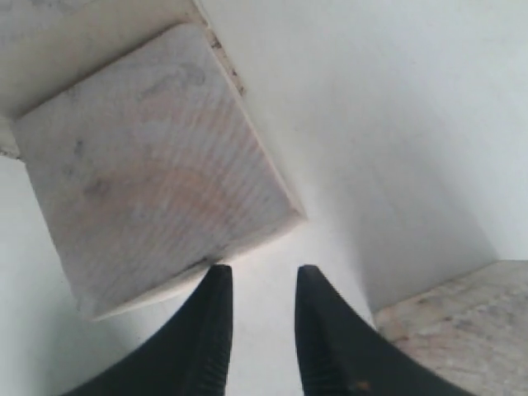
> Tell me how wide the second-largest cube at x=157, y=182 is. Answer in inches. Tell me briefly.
The real width of the second-largest cube at x=157, y=182 is roughly 2.3 in.
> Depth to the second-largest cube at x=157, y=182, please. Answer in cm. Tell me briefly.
The distance between the lens and the second-largest cube at x=157, y=182 is 10.3 cm.
